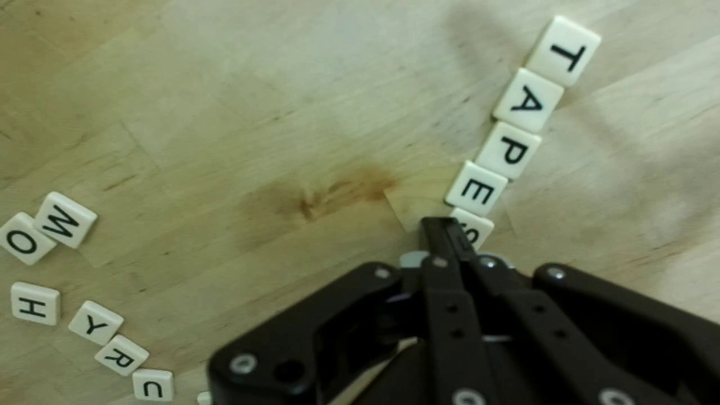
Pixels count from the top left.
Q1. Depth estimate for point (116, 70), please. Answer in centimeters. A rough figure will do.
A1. 15 centimetres from the camera.

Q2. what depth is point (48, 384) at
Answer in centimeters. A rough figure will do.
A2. That's 22 centimetres.

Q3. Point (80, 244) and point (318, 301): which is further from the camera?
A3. Point (80, 244) sits farther back.

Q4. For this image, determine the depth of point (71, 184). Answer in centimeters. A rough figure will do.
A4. The camera is 16 centimetres from point (71, 184).

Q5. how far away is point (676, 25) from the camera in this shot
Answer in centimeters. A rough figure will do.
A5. About 14 centimetres from the camera.

